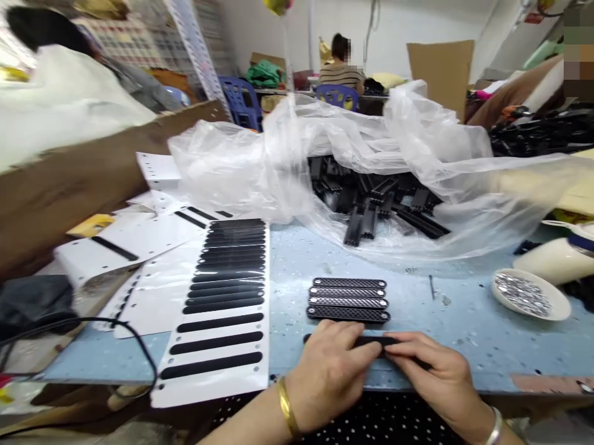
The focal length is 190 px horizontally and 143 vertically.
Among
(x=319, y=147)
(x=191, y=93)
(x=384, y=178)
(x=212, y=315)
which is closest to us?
(x=212, y=315)

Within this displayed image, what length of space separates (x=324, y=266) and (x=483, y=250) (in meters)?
0.32

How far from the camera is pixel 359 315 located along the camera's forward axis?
30.1cm

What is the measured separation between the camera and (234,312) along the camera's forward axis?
366 millimetres

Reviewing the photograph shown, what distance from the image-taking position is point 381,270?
39.5 centimetres

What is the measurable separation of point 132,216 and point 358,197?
1.945 ft

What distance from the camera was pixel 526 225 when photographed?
0.29 m

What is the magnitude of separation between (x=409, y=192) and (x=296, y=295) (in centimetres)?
50.9

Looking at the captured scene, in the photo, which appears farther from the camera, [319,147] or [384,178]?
[319,147]

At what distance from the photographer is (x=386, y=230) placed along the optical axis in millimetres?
472

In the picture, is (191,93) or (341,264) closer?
(341,264)

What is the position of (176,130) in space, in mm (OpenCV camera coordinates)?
(-417, -439, 773)

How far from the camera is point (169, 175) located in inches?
23.57

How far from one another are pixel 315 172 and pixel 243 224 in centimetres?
30.5

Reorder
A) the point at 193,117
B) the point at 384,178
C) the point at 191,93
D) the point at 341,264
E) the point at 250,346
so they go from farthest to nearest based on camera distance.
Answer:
the point at 191,93 → the point at 193,117 → the point at 384,178 → the point at 341,264 → the point at 250,346

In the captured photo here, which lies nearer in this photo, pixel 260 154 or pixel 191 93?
pixel 260 154

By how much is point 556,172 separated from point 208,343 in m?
0.65

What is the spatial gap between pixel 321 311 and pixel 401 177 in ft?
1.77

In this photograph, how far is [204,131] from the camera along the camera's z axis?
62.6 centimetres

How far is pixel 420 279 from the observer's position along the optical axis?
1.205 ft

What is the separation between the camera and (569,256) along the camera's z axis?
0.28 meters

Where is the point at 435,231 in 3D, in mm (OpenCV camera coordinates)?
(343, 29, 429)

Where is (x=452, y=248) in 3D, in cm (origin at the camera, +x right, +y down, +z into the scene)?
(33.6, 7.4, 36.9)
